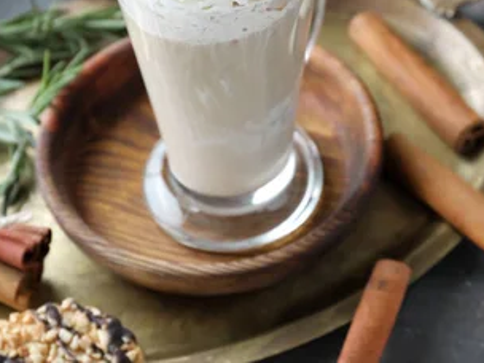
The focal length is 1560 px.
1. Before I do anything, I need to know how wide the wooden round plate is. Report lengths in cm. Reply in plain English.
The width of the wooden round plate is 14.3 cm.
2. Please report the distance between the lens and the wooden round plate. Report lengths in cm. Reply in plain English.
The wooden round plate lies at roughly 67.9 cm from the camera.
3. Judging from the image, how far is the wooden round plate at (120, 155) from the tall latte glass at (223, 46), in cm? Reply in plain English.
distance from the wooden round plate at (120, 155) to the tall latte glass at (223, 46) is roughly 12.6 cm
